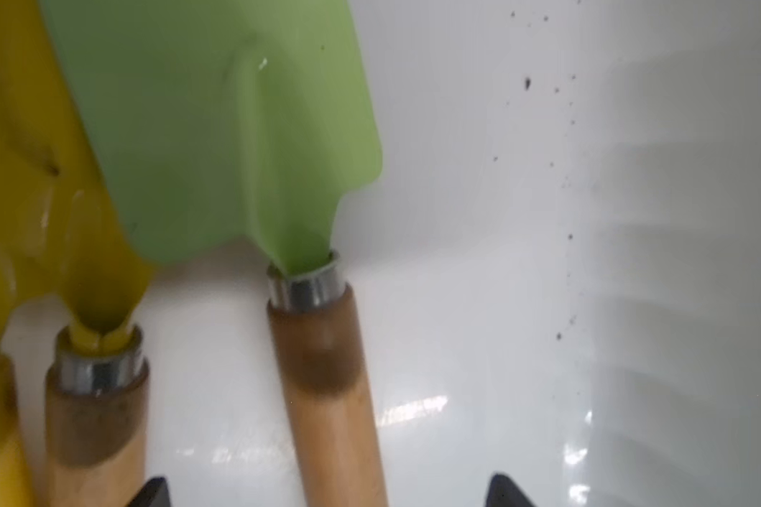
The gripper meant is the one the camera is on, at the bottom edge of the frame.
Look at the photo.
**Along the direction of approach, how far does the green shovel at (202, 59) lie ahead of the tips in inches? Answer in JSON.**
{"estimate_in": 1.6}

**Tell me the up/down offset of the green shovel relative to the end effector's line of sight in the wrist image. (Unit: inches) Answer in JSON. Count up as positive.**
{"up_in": 2.8}

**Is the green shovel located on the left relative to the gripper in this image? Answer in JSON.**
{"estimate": true}

